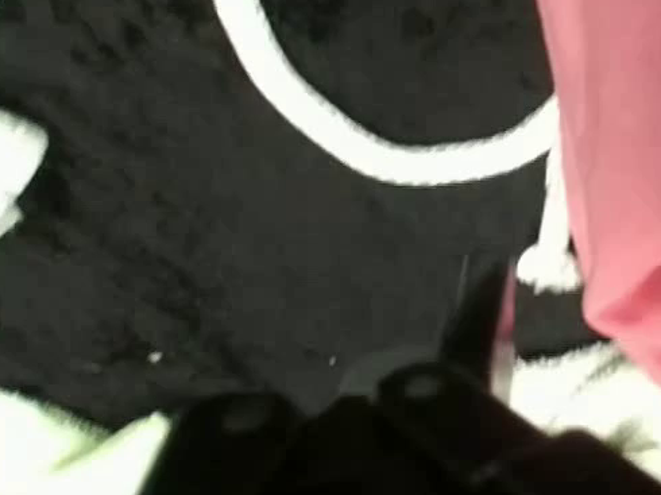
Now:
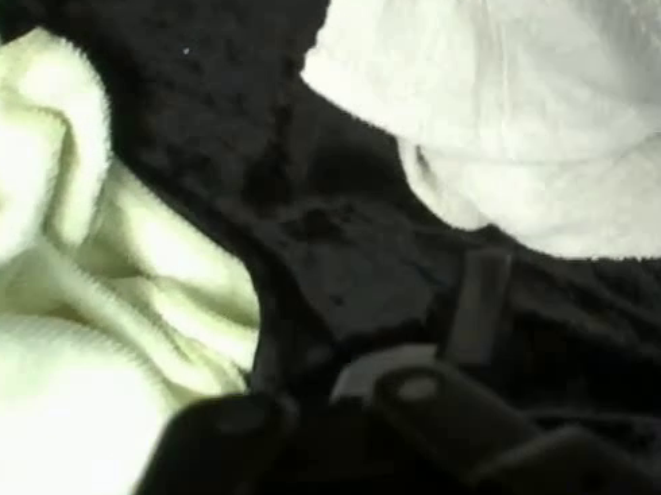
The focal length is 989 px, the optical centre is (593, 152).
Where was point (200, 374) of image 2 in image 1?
out of view
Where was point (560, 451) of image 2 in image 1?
on the gripper
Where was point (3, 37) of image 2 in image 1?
out of view
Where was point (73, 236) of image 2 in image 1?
out of view
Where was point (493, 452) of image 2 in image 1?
on the gripper
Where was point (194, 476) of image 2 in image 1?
on the gripper
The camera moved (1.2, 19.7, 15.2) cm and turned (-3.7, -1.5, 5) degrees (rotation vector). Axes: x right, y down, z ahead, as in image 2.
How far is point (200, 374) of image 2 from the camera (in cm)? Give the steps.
Same point in image 1: out of view, so can't triangulate
Estimated depth: about 32.0 cm
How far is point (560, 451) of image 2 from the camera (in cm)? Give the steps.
Same point in image 1: it moves with the camera, so can't triangulate
Estimated depth: about 9.6 cm
